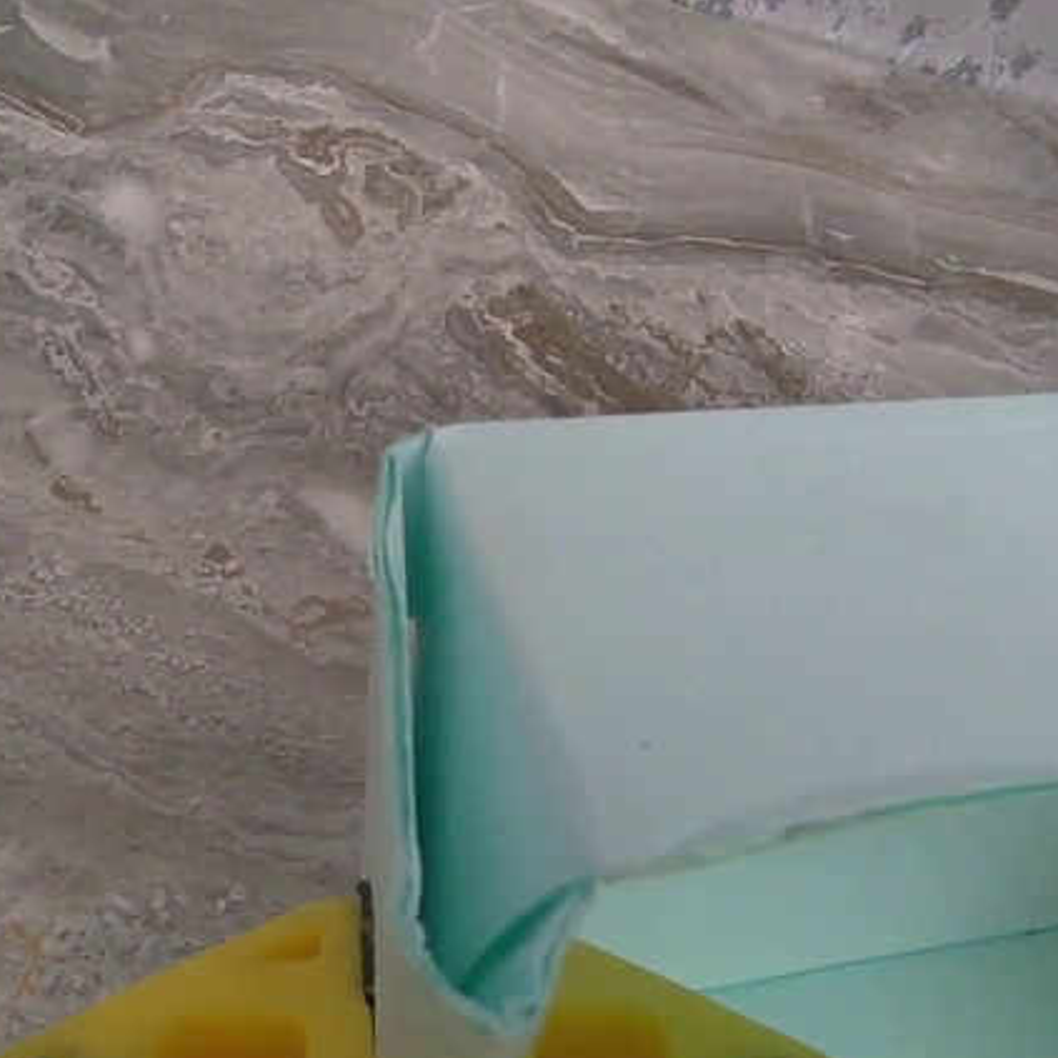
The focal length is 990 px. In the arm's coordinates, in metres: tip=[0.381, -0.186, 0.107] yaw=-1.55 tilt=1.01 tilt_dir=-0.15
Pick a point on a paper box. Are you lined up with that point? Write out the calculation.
Paper box: at (789, 706)
Going straight down, the gripper lands at: (411, 966)
Error right in the picture ≈ 0.007 m
Error up in the picture ≈ 0.005 m
Picture right, in the arm's axes = (cos(yaw), sin(yaw)) = (cos(-1.55), sin(-1.55)) = (0.021, -1.000)
Picture up, in the arm's axes = (-sin(yaw), cos(yaw)) = (1.000, 0.021)
Move = error right × picture right + error up × picture up = 0.007 × (0.021, -1.000) + 0.005 × (1.000, 0.021) = (0.005, -0.007) m
Target = tip + move = (0.381, -0.186) + (0.005, -0.007) = (0.386, -0.193) m
Length of the move = √(0.005² + (-0.007)²) = 0.009 m
Lined up (within 0.02 m)? 0.009 < 0.02, so yes
